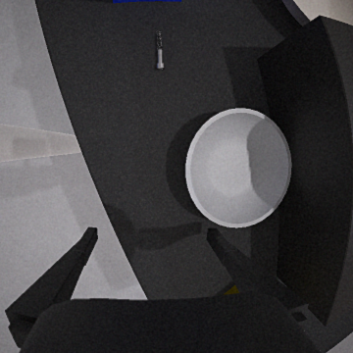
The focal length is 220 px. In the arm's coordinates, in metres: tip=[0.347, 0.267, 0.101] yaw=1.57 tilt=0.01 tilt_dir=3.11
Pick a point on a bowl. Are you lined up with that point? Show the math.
Bowl: pixel (238, 168)
Going straight down, the gripper lands at: (151, 227)
Error right in the picture ≈ 0.065 m
Error up in the picture ≈ 0.048 m
Picture right, in the arm's axes = (cos(yaw), sin(yaw)) = (cos(1.57), sin(1.57)) = (0.001, 1.000)
Picture up, in the arm's axes = (-sin(yaw), cos(yaw)) = (-1.000, 0.001)
Move = error right × picture right + error up × picture up = 0.065 × (0.001, 1.000) + 0.048 × (-1.000, 0.001) = (-0.048, 0.065) m
New position = tip + move = (0.347, 0.267) + (-0.048, 0.065) = (0.299, 0.332) m
Distance to move = √((-0.048)² + 0.065²) = 0.081 m
Lined up (within 0.02 m)? 0.081 ≥ 0.02, so no
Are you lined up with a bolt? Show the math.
Bolt: pixel (160, 52)
Going straight down, the gripper lands at: (151, 227)
Error right in the picture ≈ 0.003 m
Error up in the picture ≈ 0.133 m
Picture right, in the arm's axes = (cos(yaw), sin(yaw)) = (cos(1.57), sin(1.57)) = (0.001, 1.000)
Picture up, in the arm's axes = (-sin(yaw), cos(yaw)) = (-1.000, 0.001)
Move = error right × picture right + error up × picture up = 0.003 × (0.001, 1.000) + 0.133 × (-1.000, 0.001) = (-0.133, 0.003) m
New position = tip + move = (0.347, 0.267) + (-0.133, 0.003) = (0.214, 0.270) m
Distance to move = √((-0.133)² + 0.003²) = 0.133 m
Lined up (within 0.02 m)? 0.133 ≥ 0.02, so no
